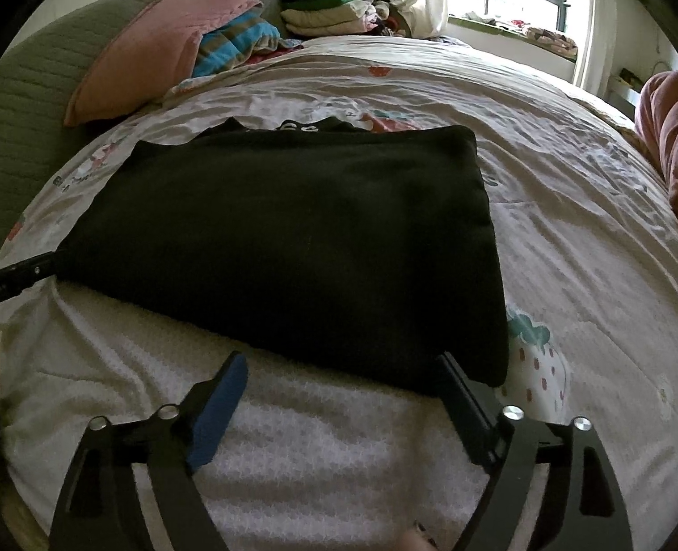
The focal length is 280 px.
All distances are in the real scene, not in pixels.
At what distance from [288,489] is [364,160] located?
0.685ft

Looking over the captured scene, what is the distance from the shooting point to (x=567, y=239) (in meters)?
0.159

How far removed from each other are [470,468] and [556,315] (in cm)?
10.1

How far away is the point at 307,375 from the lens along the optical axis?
11.5 centimetres

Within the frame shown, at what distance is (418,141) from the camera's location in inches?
8.19

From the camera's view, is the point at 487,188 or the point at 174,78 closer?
the point at 487,188

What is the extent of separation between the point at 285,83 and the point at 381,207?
0.417 metres

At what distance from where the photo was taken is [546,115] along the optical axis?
310 millimetres

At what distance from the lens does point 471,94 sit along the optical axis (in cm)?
33.8

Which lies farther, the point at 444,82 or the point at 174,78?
the point at 174,78

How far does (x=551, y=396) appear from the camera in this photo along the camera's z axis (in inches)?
3.36

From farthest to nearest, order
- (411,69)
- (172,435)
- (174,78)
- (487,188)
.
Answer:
(174,78) → (411,69) → (487,188) → (172,435)

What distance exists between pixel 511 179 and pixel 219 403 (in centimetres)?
27.0

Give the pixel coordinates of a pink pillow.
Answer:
[136,53]

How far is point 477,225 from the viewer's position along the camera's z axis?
14.1 centimetres

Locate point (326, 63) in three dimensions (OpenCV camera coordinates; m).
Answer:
(-0.027, -0.447, 0.450)

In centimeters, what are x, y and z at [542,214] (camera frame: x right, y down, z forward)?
(16.9, -5.2, 17.8)

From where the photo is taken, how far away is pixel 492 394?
0.244ft
